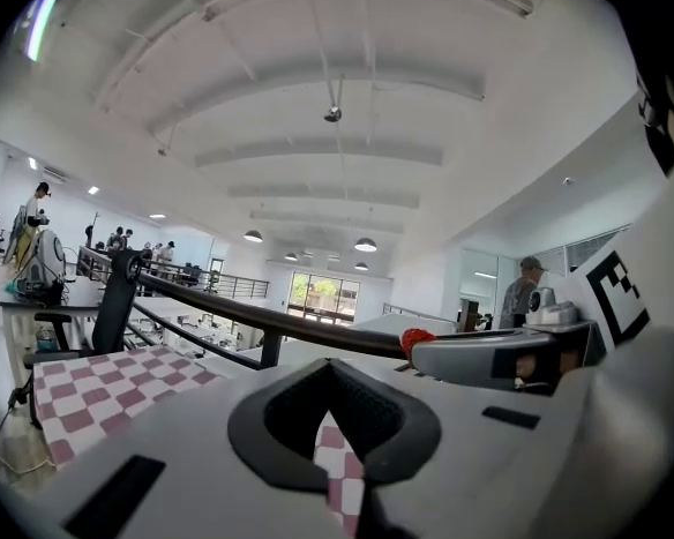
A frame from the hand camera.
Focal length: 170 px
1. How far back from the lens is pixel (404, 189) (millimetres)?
3865
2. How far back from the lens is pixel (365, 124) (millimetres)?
2404
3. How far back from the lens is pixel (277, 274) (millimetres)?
6196
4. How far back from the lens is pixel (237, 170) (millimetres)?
3686
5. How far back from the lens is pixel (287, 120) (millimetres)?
2481
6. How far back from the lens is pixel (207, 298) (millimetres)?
635
